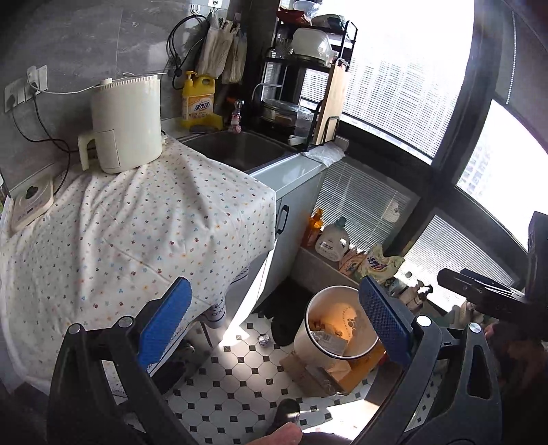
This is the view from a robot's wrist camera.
Q1. From the camera's point of view, which is nearer: the small foil ball at (264, 340) or the steel sink at (240, 147)?
(A) the steel sink
(B) the small foil ball
A1. (A) the steel sink

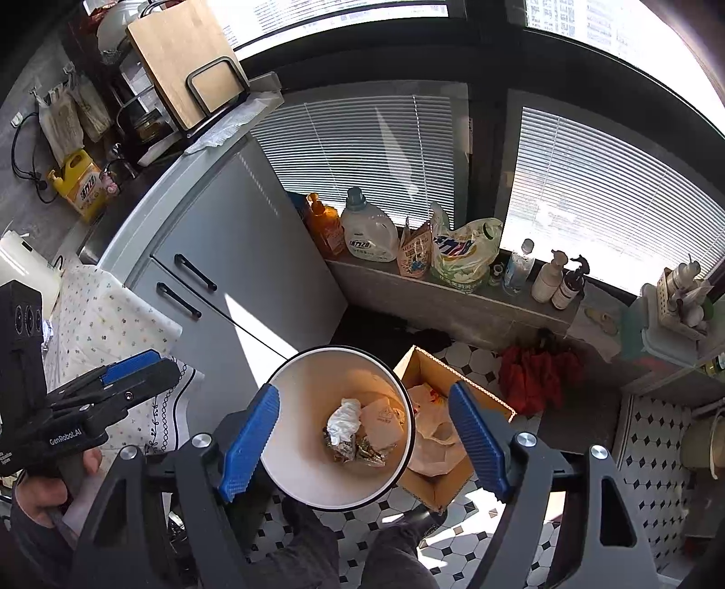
Q2. From the camera's point of view, which is nearer: the surface at (424, 162) or the trash bin at (295, 471)?
(A) the trash bin at (295, 471)
(B) the surface at (424, 162)
A2. (A) the trash bin at (295, 471)

